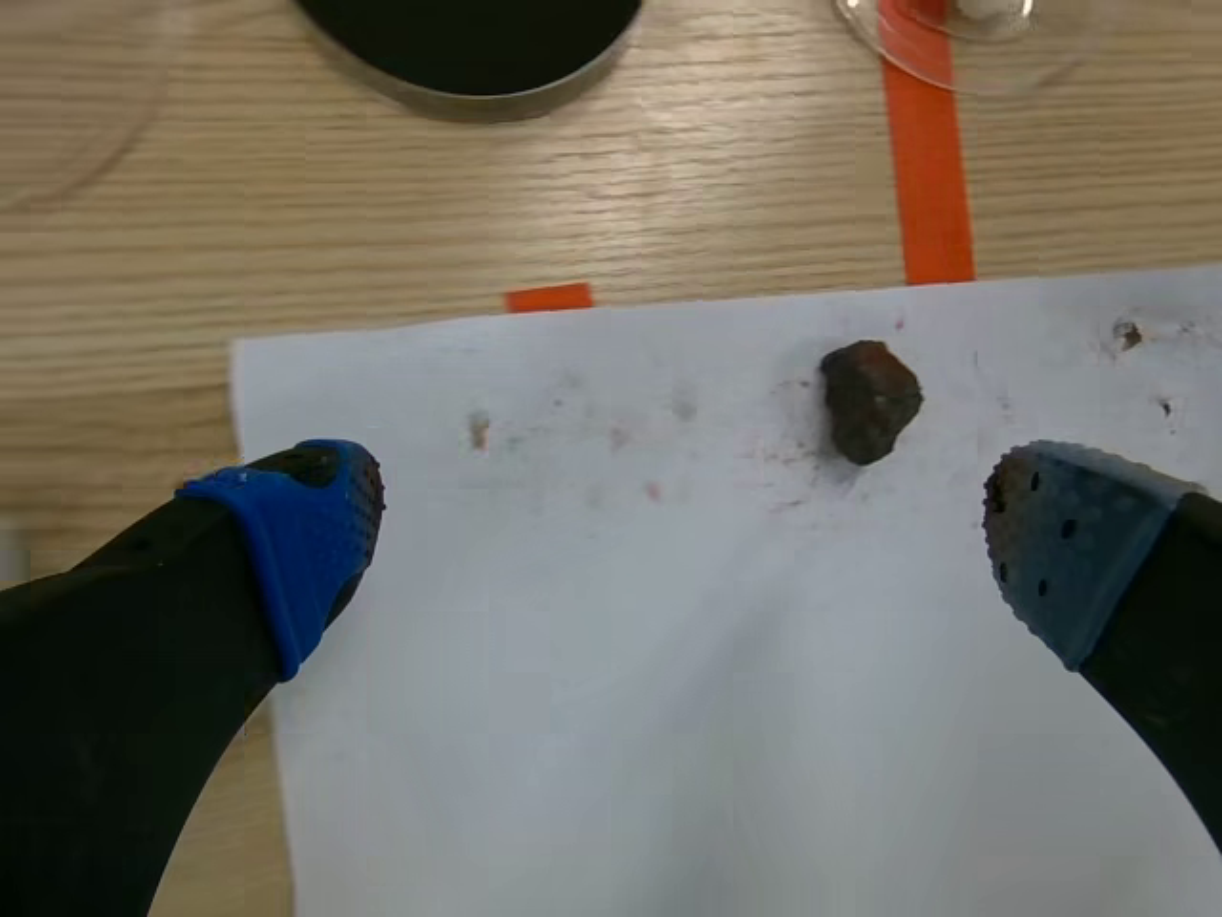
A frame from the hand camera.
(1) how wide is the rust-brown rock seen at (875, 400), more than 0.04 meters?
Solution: No.
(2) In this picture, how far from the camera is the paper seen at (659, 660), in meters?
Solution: 0.178 meters.
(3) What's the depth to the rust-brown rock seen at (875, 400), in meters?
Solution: 0.171 meters.
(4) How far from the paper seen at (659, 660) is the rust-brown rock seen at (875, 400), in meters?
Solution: 0.078 meters.
